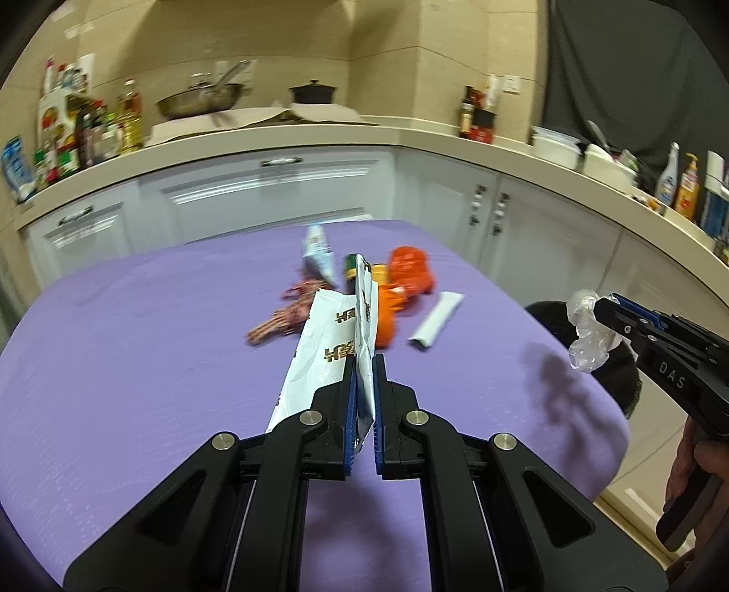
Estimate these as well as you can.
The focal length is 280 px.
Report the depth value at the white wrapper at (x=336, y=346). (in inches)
It's about 5.1 inches away.

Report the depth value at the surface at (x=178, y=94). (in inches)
It's about 21.5 inches away.

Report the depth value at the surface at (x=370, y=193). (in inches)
It's about 36.3 inches away.

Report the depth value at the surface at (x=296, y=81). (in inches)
It's about 39.4 inches away.

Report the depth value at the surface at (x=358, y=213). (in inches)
It's about 36.9 inches away.

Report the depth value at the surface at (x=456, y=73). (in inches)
It's about 34.6 inches away.

